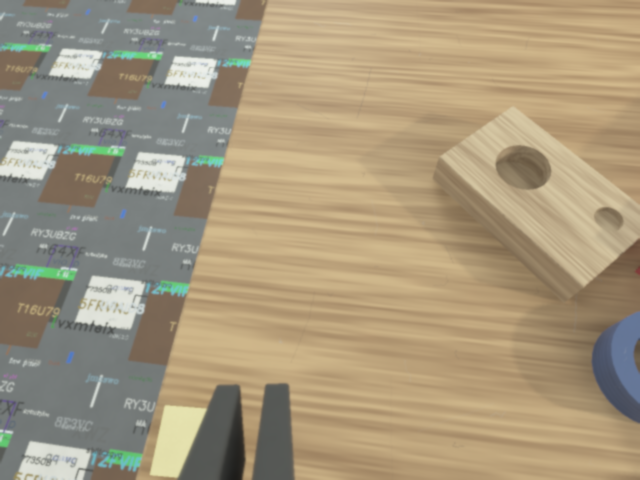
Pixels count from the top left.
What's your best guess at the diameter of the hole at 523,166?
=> 3.0 centimeters
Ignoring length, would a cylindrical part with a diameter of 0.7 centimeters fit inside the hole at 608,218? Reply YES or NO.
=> YES
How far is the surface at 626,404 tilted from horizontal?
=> 90 deg
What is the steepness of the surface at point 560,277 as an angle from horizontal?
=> 90 deg
